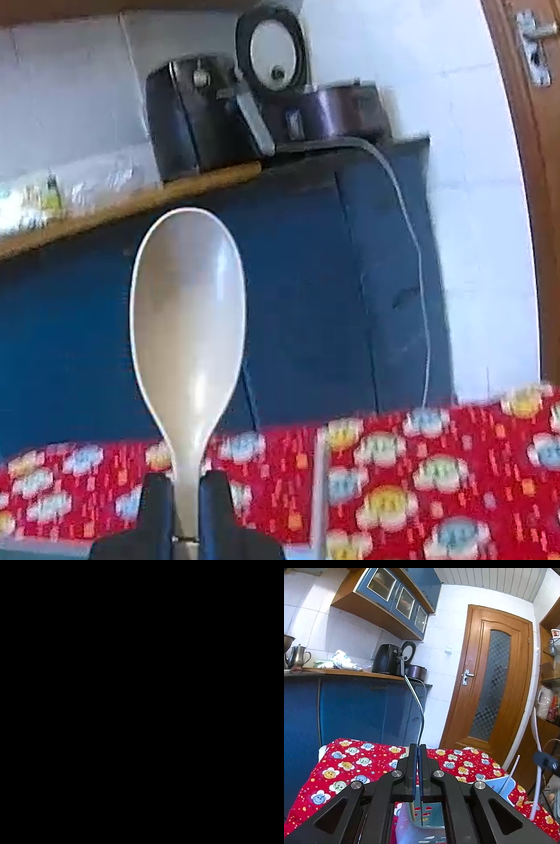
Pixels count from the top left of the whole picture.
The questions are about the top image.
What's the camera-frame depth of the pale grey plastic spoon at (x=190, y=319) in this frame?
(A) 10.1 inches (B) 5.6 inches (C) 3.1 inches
(B) 5.6 inches
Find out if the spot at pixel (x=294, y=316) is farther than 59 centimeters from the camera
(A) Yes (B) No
(A) Yes
